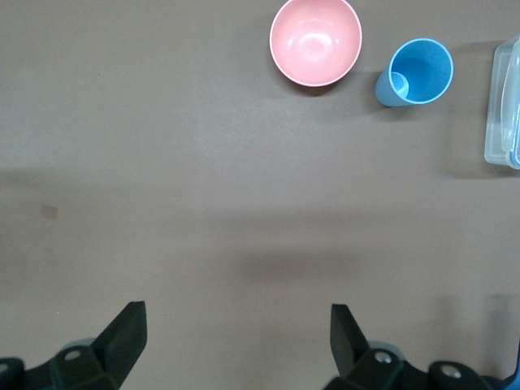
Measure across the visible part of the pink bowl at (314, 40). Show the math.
Physical span ≈ 13.5 cm
Edges: (270, 43), (361, 43)
Span in pixels = 361 − 270 = 91 px
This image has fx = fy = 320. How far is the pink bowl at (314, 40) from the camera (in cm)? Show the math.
Depth = focal length × physical span ÷ span in pixels = 320 × 13.5 ÷ 91 = 47.5 cm
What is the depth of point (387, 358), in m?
0.102
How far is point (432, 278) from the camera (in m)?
0.550
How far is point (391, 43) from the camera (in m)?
0.508
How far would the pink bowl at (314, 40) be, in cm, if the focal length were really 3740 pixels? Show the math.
Depth = focal length × physical span ÷ span in pixels = 3740 × 13.5 ÷ 91 = 554.8 cm
